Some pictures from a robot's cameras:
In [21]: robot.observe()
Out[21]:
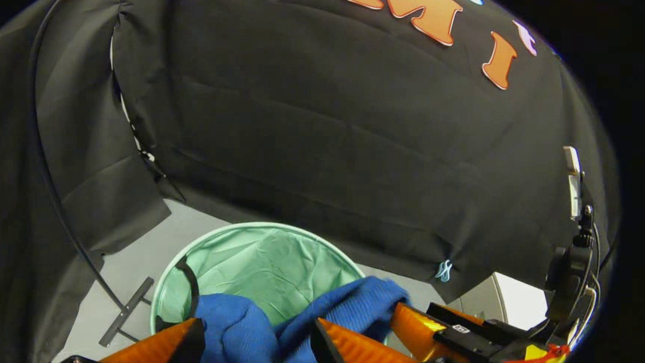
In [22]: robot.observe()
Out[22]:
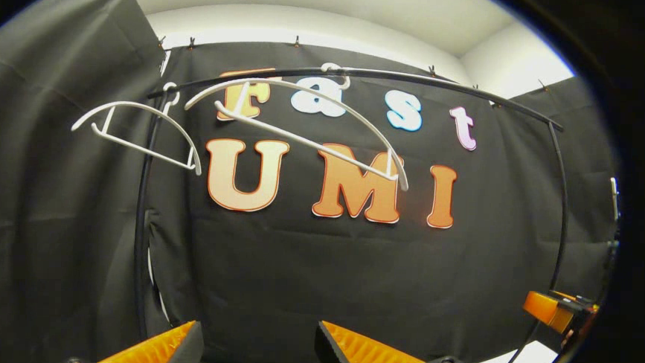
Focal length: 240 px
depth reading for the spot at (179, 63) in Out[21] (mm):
556
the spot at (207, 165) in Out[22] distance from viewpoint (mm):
834
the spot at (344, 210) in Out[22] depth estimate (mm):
849
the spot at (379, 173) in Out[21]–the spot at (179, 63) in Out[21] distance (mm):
774
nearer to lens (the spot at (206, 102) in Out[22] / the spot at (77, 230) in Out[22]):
spot at (77, 230) in Out[22]
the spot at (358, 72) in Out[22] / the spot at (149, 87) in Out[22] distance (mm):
943
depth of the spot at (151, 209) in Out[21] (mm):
796
